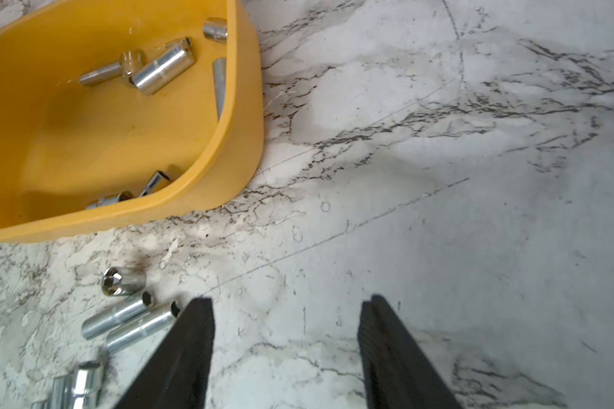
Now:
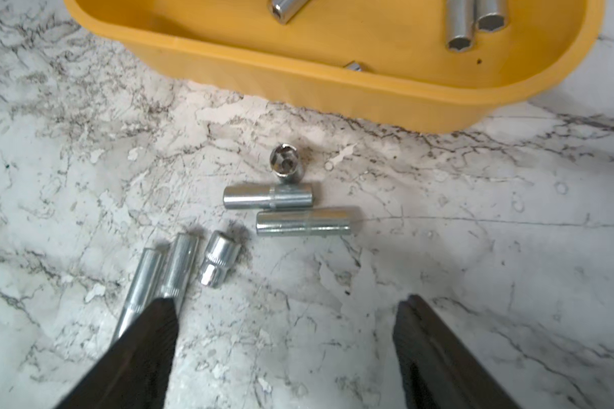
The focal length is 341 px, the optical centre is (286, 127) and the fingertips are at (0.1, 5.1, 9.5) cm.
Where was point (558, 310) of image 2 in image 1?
[339, 316]
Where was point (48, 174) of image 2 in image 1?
out of view
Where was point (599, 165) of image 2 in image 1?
[348, 174]
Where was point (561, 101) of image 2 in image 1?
[314, 132]
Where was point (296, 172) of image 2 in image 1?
[133, 284]
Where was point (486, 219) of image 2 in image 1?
[278, 258]
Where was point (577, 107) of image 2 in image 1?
[326, 132]
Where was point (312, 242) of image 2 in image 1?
[158, 338]
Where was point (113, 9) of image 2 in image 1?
out of view
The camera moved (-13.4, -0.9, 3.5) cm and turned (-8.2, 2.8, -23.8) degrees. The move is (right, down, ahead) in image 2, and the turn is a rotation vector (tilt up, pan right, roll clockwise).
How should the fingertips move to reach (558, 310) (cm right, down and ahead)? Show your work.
Match in image 1: (339, 316)
Lens distortion: small
With the camera's turn undone = (339, 316) rotated by (8.2, -2.8, 23.8) degrees = (254, 259)
Disparity in x = 254 - 558 = -304 px
Pixels from centre = 254 - 286 = -32 px
Depth = (focal length * move right - pixels from centre * move ahead) / disparity = (341 * (-13.4) - (-32) * 3.5) / (-304) = (-4569.4 - (-112)) / (-304) = -4457.4 / (-304) = 14.7 cm
Right of the camera ≈ 11.8 cm
Down from the camera ≈ 7.4 cm
From the fingertips = (right, down, depth) - fingertips = (11.8, 7.4, 14.7) - (0.1, 5.1, 9.5) = (11.7, 2.3, 5.2) cm
If I closed now, would that point be between the fingertips? no
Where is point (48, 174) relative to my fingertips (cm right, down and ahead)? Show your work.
Match in image 1: out of view, so can't triangulate
Depth ≈ 21.3 cm
Right of the camera ≈ -14.9 cm
Down from the camera ≈ 2.7 cm
From the fingertips = (right, down, depth) - fingertips = (-14.9, 2.7, 21.3) - (0.1, 5.1, 9.5) = (-15.0, -2.4, 11.8) cm
If I closed now, would that point be between the fingertips? no
